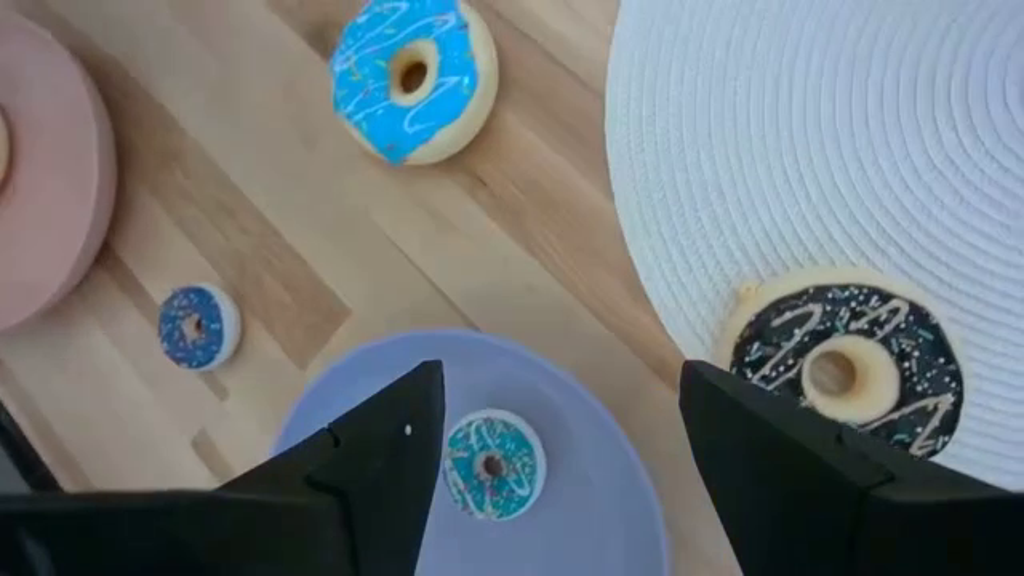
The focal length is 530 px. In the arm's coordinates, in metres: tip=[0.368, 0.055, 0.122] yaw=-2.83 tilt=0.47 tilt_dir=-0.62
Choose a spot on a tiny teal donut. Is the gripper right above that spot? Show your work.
Tiny teal donut: at (496, 464)
Spot straight below the gripper: (623, 339)
Offset right in the image ~ -0.054 m
Offset up in the image ~ -0.056 m
Image right, in the arm's axes = (cos(yaw), sin(yaw)) = (cos(-2.83), sin(-2.83)) = (-0.952, -0.307)
Image up, in the arm's axes = (-sin(yaw), cos(yaw)) = (0.307, -0.952)
Move = offset right * image right + offset up * image up = -0.054 * (-0.952, -0.307) + (-0.056) * (0.307, -0.952) = (0.034, 0.070) m
New position = tip + move = (0.368, 0.055) + (0.034, 0.070) = (0.402, 0.125) m
Length of the move = sqrt(0.034**2 + 0.070**2) = 0.078 m
Lined up (within 0.02 m)? 0.078 >= 0.02, so no
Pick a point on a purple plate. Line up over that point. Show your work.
Purple plate: at (588, 533)
Spot straight below the gripper: (623, 339)
Offset right in the image ~ -0.014 m
Offset up in the image ~ -0.087 m
Image right, in the arm's axes = (cos(yaw), sin(yaw)) = (cos(-2.83), sin(-2.83)) = (-0.952, -0.307)
Image up, in the arm's axes = (-sin(yaw), cos(yaw)) = (0.307, -0.952)
Move = offset right * image right + offset up * image up = -0.014 * (-0.952, -0.307) + (-0.087) * (0.307, -0.952) = (-0.013, 0.087) m
New position = tip + move = (0.368, 0.055) + (-0.013, 0.087) = (0.355, 0.142) m
Length of the move = sqrt((-0.013)**2 + 0.087**2) = 0.088 m
Lined up to begin with (within 0.02 m)? 0.088 >= 0.02, so no
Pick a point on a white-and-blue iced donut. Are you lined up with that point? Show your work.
White-and-blue iced donut: at (413, 61)
Spot straight below the gripper: (623, 339)
Offset right in the image ~ -0.095 m
Offset up in the image ~ 0.128 m
Image right, in the arm's axes = (cos(yaw), sin(yaw)) = (cos(-2.83), sin(-2.83)) = (-0.952, -0.307)
Image up, in the arm's axes = (-sin(yaw), cos(yaw)) = (0.307, -0.952)
Move = offset right * image right + offset up * image up = -0.095 * (-0.952, -0.307) + 0.128 * (0.307, -0.952) = (0.130, -0.093) m
New position = tip + move = (0.368, 0.055) + (0.130, -0.093) = (0.498, -0.038) m
Length of the move = sqrt(0.130**2 + (-0.093)**2) = 0.160 m
Lined up (within 0.02 m)? 0.160 >= 0.02, so no
